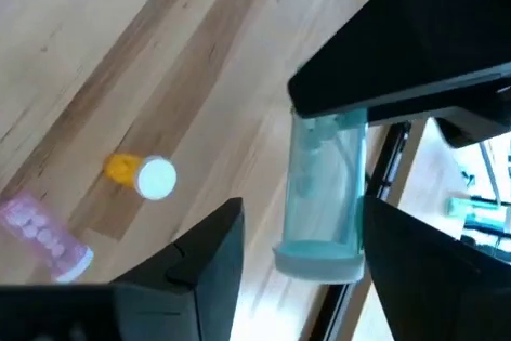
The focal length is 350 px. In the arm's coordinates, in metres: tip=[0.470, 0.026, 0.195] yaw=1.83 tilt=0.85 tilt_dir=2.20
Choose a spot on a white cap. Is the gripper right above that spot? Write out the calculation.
White cap: pixel (155, 179)
Spot straight below the gripper: (296, 207)
Error right in the image ≈ 0.022 m, ignoring height (the point only appears left of the landing spot because of the viewpoint)
Error up in the image ≈ -0.010 m, ignoring height (the point only appears above the landing spot because of the viewpoint)
Image right, in the arm's axes = (cos(yaw), sin(yaw)) = (cos(1.83), sin(1.83)) = (-0.256, 0.967)
Image up, in the arm's axes = (-sin(yaw), cos(yaw)) = (-0.967, -0.256)
Move = error right × image right + error up × image up = 0.022 × (-0.256, 0.967) + (-0.010) × (-0.967, -0.256) = (0.004, 0.024) m
Goal = tip + move = (0.470, 0.026) + (0.004, 0.024) = (0.474, 0.050) m
Distance to move = √(0.004² + 0.024²) = 0.024 m
Lined up (within 0.02 m)? 0.024 ≥ 0.02, so no
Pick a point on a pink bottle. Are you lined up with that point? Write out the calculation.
Pink bottle: pixel (21, 214)
Spot straight below the gripper: (296, 207)
Error right in the image ≈ -0.040 m
Error up in the image ≈ -0.032 m
Image right, in the arm's axes = (cos(yaw), sin(yaw)) = (cos(1.83), sin(1.83)) = (-0.256, 0.967)
Image up, in the arm's axes = (-sin(yaw), cos(yaw)) = (-0.967, -0.256)
Move = error right × image right + error up × image up = -0.040 × (-0.256, 0.967) + (-0.032) × (-0.967, -0.256) = (0.041, -0.030) m
Goal = tip + move = (0.470, 0.026) + (0.041, -0.030) = (0.511, -0.004) m
Distance to move = √(0.041² + (-0.030)²) = 0.051 m
Lined up (within 0.02 m)? 0.051 ≥ 0.02, so no
